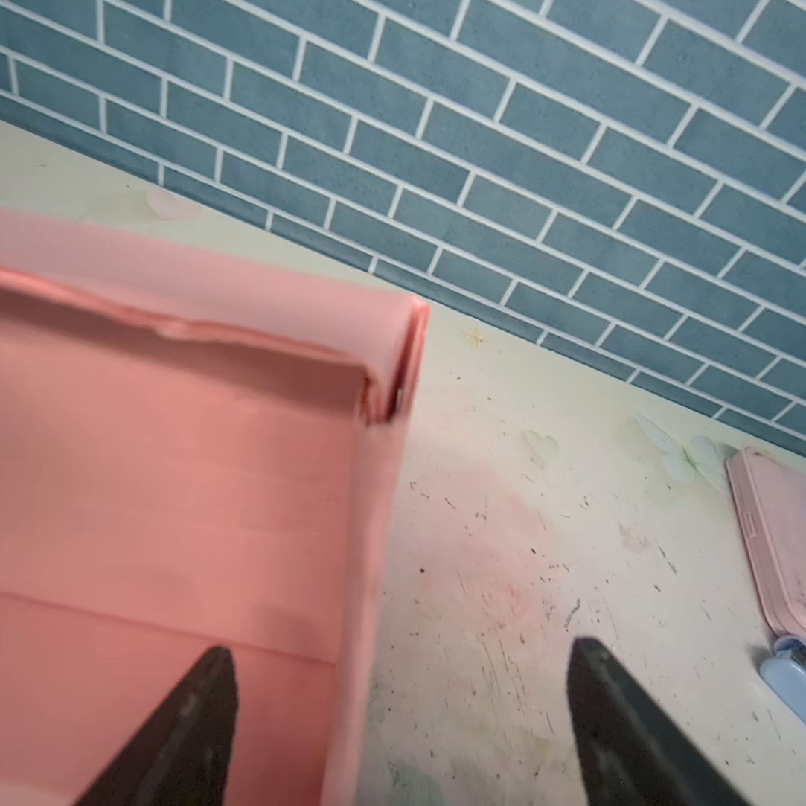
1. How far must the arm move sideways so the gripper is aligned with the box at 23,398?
The arm's lateral step to align the jaws with the box at 23,398 is 8.6 centimetres to the left.
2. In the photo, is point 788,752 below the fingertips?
Yes.
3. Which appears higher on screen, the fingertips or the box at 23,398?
In the photo, the box at 23,398 appears higher than the fingertips.
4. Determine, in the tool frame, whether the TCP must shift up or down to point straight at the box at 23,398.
In the end effector's frame, the vertical direction toward the box at 23,398 is up.
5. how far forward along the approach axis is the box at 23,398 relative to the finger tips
The axial distance from the jaws to the box at 23,398 is 4.3 centimetres.
